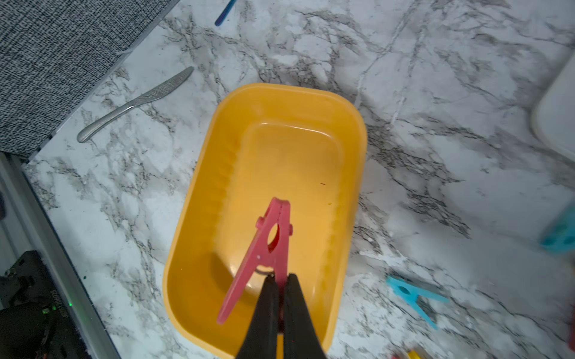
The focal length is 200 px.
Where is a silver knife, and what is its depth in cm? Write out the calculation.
Location: (170, 85)
Edges: (77, 139), (191, 72)
Apparent span = √((191 - 77)² + (139 - 72)²) = 132 px
Actual span ≈ 22.0 cm
Distance = focal length × actual span / apparent span = 200 × 22.0 / 132 = 33.3 cm
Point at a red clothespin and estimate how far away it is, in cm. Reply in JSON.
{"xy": [266, 255], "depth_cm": 9.1}
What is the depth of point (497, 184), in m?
0.216
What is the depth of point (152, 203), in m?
0.289
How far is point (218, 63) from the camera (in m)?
0.320
